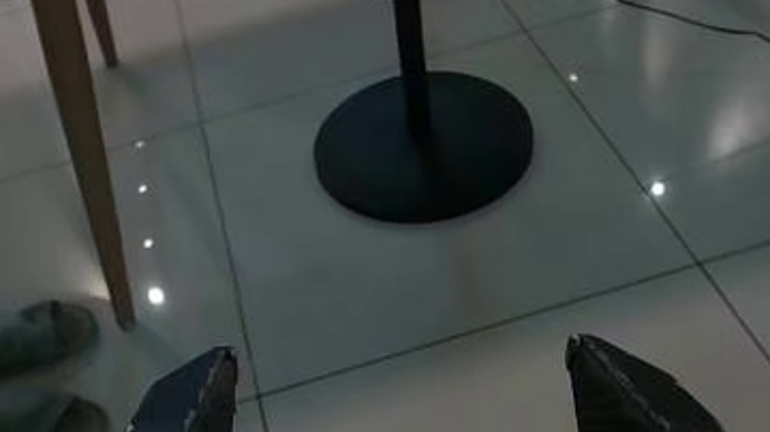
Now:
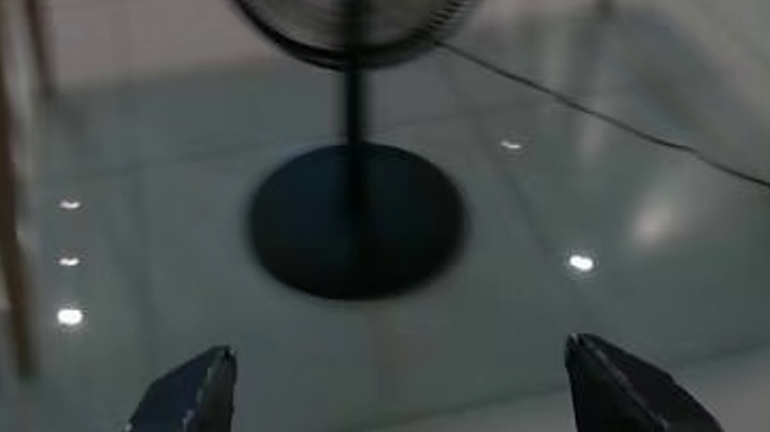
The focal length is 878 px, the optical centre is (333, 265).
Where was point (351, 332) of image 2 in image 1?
[430, 251]
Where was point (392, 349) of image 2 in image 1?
[471, 263]
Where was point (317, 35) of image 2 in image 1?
out of view
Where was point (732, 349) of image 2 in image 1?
out of view
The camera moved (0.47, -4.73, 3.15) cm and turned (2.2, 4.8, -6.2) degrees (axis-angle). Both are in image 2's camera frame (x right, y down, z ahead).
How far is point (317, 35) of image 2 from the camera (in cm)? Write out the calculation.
In image 1: out of view, so can't triangulate
Estimated depth ≈ 93.7 cm
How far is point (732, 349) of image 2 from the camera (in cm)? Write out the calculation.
In image 1: out of view, so can't triangulate
Estimated depth ≈ 102.7 cm
